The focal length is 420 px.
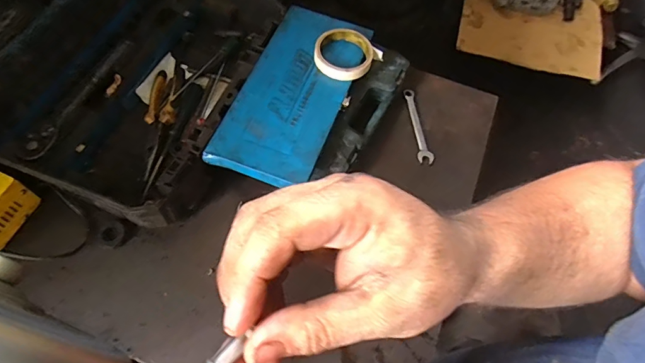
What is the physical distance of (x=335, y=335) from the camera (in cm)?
17.5

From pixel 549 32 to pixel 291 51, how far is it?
135.0 cm

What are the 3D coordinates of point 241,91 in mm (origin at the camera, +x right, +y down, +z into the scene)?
(-123, -136, 624)

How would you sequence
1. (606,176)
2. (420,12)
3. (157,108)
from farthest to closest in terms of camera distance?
(420,12) → (157,108) → (606,176)

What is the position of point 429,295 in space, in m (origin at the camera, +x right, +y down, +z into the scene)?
(0.047, 0.050, 0.187)

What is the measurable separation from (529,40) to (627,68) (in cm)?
50.2

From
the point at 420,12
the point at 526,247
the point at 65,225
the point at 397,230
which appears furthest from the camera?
the point at 420,12

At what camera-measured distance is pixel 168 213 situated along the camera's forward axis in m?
0.581

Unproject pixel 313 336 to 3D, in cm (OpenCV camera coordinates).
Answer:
(-0.4, 6.3, 17.2)

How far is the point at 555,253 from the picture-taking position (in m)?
0.251

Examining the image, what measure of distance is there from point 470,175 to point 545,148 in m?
1.538

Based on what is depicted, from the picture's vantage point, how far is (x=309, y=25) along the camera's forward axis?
0.701m

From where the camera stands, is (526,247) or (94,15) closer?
(526,247)

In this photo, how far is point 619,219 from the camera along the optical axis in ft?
0.929

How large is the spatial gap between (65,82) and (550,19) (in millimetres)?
1666

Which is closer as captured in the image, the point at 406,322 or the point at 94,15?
the point at 406,322

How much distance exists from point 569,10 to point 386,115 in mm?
1368

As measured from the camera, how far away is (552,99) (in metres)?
1.879

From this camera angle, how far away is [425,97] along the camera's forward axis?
29.45 inches

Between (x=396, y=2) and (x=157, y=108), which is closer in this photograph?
(x=157, y=108)

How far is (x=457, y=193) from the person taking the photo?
2.193 feet

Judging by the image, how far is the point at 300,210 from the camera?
16.9 cm

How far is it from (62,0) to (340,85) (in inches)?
17.90
